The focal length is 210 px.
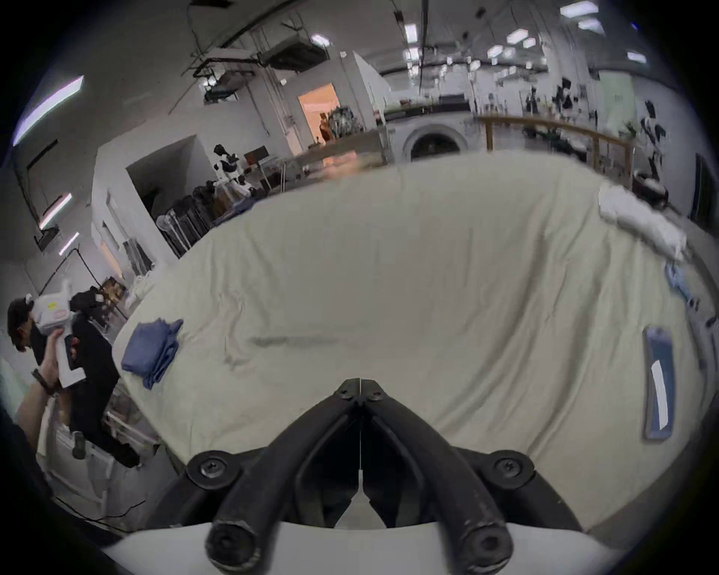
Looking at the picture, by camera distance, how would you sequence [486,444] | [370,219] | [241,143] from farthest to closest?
1. [241,143]
2. [370,219]
3. [486,444]

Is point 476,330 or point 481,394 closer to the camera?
point 481,394

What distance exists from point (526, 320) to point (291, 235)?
1.817ft

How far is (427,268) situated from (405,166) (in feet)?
2.187

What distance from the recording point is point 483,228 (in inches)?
13.29

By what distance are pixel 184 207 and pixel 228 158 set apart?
157.2 cm

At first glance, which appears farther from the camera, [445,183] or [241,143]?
[241,143]

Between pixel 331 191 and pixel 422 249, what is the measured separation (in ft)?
1.881

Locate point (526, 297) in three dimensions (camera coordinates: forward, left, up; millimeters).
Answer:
(217, -212, -12)

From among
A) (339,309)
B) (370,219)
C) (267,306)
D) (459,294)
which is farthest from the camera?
(370,219)

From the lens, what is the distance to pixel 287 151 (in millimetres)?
5067

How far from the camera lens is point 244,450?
0.179 metres

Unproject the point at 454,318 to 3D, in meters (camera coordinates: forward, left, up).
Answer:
(0.239, -0.115, -0.037)

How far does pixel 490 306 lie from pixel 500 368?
0.082m

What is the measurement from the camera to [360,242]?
42.0cm

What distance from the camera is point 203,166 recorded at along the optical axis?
366.9 centimetres

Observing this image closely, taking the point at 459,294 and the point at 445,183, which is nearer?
the point at 459,294

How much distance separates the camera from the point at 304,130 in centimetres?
514.8

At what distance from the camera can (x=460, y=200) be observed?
43.4 centimetres

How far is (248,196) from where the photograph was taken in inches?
132.89

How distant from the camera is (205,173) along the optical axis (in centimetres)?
380.5

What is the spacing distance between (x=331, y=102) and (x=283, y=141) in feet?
6.101

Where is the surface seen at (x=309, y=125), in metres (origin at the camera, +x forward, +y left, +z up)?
(5.112, 1.508, 4.899)
